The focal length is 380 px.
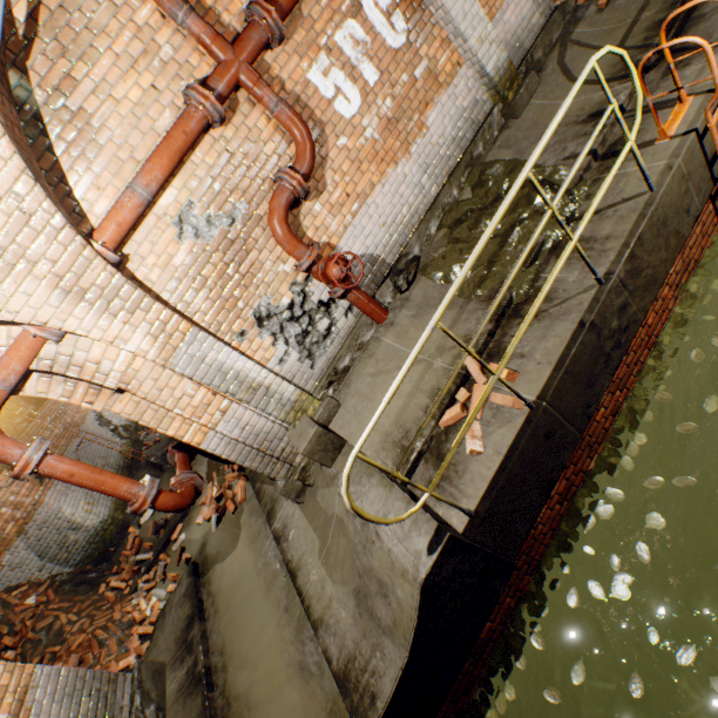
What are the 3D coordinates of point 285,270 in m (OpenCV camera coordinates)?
(-0.82, -0.99, 4.18)

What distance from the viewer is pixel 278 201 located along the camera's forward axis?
3822mm

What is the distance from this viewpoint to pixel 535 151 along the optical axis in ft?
8.44

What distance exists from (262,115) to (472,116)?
9.24 ft

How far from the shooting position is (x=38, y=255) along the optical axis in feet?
9.42

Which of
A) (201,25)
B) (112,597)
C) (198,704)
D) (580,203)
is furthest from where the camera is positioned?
(112,597)

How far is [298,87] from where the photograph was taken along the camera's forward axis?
12.7 ft

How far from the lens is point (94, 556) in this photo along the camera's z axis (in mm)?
8646

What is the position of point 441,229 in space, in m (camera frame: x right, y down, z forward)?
(1.07, -1.67, 4.79)

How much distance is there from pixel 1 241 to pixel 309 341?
2.71 meters

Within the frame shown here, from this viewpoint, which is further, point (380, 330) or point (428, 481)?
point (380, 330)

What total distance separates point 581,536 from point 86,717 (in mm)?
5741

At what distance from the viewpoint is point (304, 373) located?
4.52 m

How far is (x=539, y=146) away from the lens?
2.58m

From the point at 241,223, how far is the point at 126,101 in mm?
1320

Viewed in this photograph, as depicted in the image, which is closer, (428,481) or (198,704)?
(428,481)

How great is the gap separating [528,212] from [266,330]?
3.11m

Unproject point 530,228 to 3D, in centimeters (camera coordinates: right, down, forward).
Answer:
(183, -140, 394)

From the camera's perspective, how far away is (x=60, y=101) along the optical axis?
10.1 ft

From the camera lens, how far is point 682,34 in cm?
402

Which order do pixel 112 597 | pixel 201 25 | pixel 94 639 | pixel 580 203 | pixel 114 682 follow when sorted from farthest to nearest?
pixel 112 597 → pixel 94 639 → pixel 114 682 → pixel 580 203 → pixel 201 25

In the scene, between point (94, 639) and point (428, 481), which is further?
point (94, 639)

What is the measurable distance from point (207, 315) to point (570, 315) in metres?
3.49
